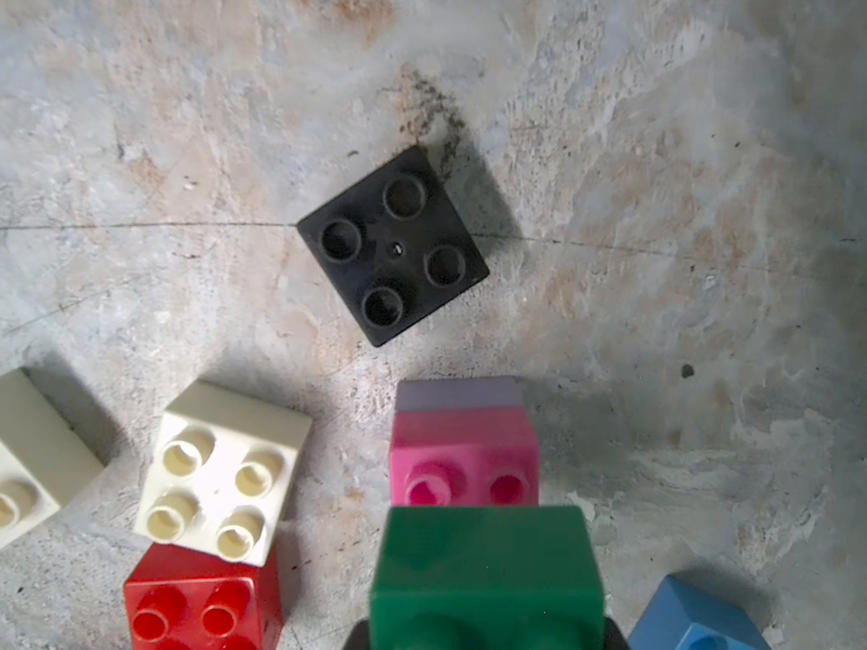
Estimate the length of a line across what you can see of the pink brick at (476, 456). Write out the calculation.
True span ≈ 3.2 cm
Opposite edges: (389, 456), (539, 456)
Span in the image = 539 - 389 = 150 px
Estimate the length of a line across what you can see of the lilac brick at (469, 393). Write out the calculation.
True span ≈ 3.2 cm
Opposite edges: (395, 397), (521, 391)
Span in the image = √((521 - 395)² + (397 - 391)²) = 126 px
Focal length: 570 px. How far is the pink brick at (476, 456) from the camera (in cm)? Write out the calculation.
Depth = focal length × true span / span in the image = 570 × 3.2 / 150 = 12.2 cm
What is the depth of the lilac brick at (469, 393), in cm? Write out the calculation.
Depth = focal length × true span / span in the image = 570 × 3.2 / 126 = 14.5 cm
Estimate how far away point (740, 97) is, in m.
0.14
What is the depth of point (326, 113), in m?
0.13
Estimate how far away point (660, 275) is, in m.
0.15
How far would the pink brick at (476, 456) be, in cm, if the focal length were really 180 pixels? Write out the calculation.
Depth = focal length × true span / span in the image = 180 × 3.2 / 150 = 3.8 cm
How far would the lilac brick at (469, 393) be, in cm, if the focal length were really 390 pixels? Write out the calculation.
Depth = focal length × true span / span in the image = 390 × 3.2 / 126 = 9.9 cm
